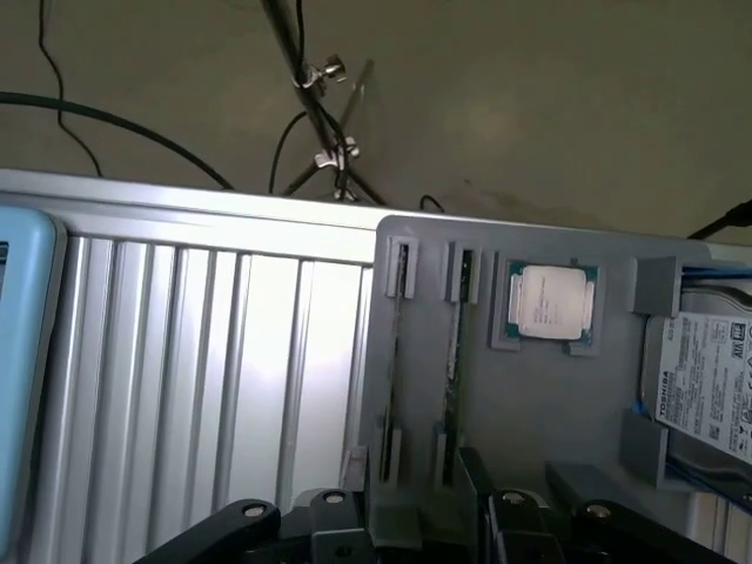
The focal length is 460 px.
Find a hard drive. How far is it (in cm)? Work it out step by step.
Location: (706, 394)
Edge pixels: (696, 284), (696, 475)
Apparent span = 475 - 284 = 191 px
Real span ≈ 9.6 cm
Distance from the camera = focal length * real span / apparent span = 460 * 9.6 / 191 = 23.1 cm
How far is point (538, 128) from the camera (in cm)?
114.6
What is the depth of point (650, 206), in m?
1.148
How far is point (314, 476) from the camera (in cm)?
29.2
